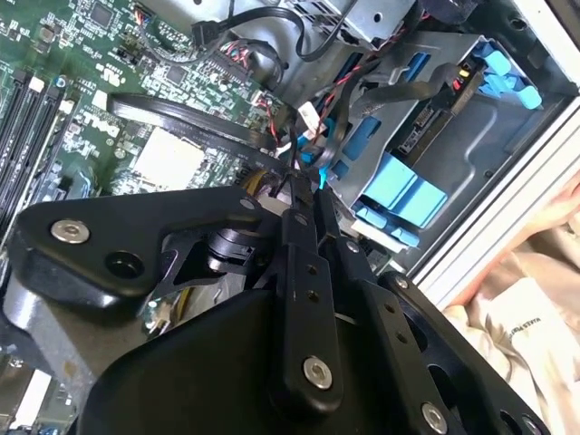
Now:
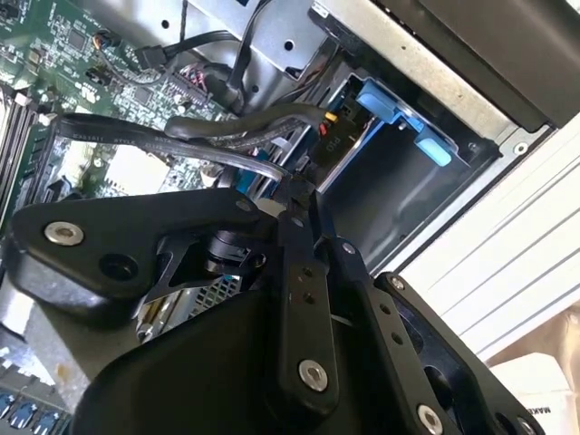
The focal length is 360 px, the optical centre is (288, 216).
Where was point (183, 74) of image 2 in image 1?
[224, 52]
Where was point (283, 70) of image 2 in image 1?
[369, 40]
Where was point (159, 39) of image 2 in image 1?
[191, 15]
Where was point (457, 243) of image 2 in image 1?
hidden
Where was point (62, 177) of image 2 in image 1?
[74, 174]
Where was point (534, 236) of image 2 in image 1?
hidden
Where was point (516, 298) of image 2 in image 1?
[481, 234]
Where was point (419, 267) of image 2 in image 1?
hidden
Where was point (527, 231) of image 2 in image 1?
hidden
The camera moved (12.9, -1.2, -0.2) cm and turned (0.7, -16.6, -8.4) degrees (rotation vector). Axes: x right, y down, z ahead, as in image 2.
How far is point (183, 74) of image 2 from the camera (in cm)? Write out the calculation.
Match in image 1: (224, 52)
Lens distortion: small
With the camera's turn undone = (224, 52) rotated by (-0.7, 16.6, 8.4) degrees = (353, 57)
Shift in x = 353 - 183 = 170 px
Pixels from centre = 353 - 288 = 65 px
Depth = (focal length * move right - pixels from centre * move ahead) / shift = (360 * 12.9 - 65 * (-0.2)) / 170 = (4644 - (-13)) / 170 = 4657 / 170 = 27.4 cm
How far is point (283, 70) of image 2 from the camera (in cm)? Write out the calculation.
Match in image 1: (369, 40)
Lens distortion: small
With the camera's turn undone = (369, 40) rotated by (-0.7, 16.6, 8.4) degrees = (518, 47)
Shift in x = 518 - 283 = 235 px
Pixels from centre = 518 - 288 = 230 px
Depth = (focal length * move right - pixels from centre * move ahead) / shift = (360 * 12.9 - 230 * (-0.2)) / 235 = (4644 - (-46)) / 235 = 4690 / 235 = 20.0 cm
